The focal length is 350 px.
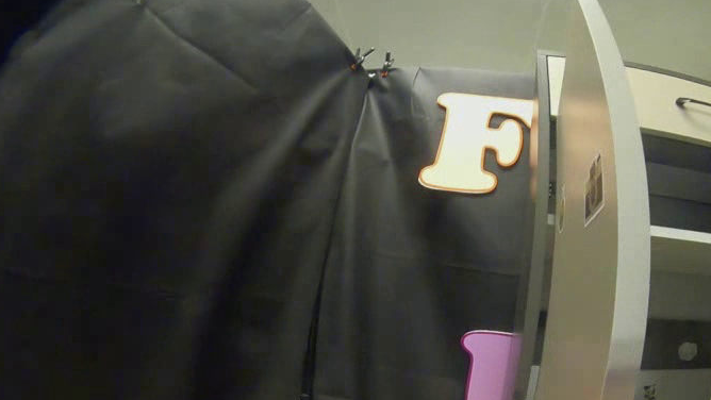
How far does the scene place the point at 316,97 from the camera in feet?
2.15

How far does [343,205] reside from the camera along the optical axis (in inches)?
29.02

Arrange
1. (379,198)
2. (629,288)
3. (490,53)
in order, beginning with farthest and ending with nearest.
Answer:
1. (490,53)
2. (379,198)
3. (629,288)

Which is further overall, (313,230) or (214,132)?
(313,230)

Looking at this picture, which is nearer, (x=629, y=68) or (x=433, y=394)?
(x=629, y=68)

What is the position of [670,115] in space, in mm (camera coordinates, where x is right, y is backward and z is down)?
(421, -318, -173)

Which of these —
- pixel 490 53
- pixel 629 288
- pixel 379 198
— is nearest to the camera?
pixel 629 288

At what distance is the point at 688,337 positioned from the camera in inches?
14.09

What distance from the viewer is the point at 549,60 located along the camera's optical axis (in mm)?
415

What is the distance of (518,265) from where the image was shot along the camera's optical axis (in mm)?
584

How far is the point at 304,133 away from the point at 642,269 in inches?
23.59

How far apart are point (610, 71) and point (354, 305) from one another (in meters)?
0.65

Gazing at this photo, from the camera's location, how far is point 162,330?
347 millimetres

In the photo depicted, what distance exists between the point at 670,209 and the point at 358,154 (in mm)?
692

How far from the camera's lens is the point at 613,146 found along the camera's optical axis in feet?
0.39

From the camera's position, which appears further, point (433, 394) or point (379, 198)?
point (379, 198)

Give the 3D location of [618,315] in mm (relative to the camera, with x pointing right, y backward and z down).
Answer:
(97, -91, 46)

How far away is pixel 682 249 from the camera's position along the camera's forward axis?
31.7 centimetres

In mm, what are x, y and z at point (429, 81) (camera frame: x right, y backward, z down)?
(172, -837, -361)

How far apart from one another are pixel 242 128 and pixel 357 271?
1.328 ft

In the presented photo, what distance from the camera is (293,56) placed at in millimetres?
557

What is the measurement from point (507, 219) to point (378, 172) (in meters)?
0.31

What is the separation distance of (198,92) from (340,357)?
1.992ft
